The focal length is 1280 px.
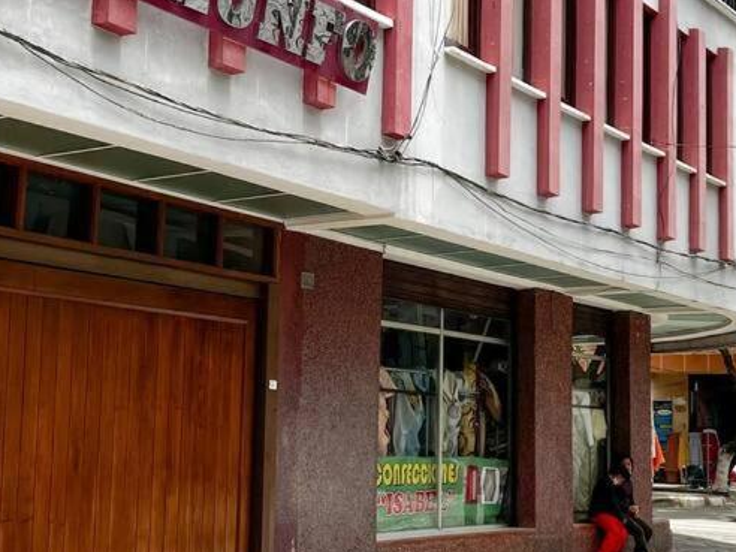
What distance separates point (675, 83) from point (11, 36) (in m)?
10.7

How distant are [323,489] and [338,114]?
132 inches

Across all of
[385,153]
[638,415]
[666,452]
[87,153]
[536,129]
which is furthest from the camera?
[666,452]

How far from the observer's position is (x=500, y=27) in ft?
39.3

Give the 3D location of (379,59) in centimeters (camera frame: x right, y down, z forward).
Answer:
(9, -175, 1034)

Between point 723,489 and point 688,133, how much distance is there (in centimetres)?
1872

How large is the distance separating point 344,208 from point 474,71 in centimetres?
235

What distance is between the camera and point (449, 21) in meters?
11.7

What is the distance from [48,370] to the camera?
351 inches

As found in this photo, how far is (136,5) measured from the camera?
7.90 meters

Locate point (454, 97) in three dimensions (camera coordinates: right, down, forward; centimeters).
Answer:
(77, -159, 1143)

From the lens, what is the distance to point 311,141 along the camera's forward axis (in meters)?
9.39

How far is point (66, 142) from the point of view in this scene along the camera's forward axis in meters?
8.26

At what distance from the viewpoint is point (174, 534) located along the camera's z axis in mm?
9886

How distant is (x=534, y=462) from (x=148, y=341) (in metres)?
5.97

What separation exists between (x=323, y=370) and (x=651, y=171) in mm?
5837

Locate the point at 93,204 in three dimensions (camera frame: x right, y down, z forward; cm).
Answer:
(-197, -52, 924)

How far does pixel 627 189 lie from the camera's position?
47.2ft

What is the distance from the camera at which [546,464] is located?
14495 millimetres

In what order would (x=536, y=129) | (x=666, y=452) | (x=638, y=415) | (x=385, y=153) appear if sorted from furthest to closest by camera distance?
1. (x=666, y=452)
2. (x=638, y=415)
3. (x=536, y=129)
4. (x=385, y=153)

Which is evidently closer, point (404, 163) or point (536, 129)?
point (404, 163)

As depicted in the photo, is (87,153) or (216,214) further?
(216,214)

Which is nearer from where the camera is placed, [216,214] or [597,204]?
[216,214]
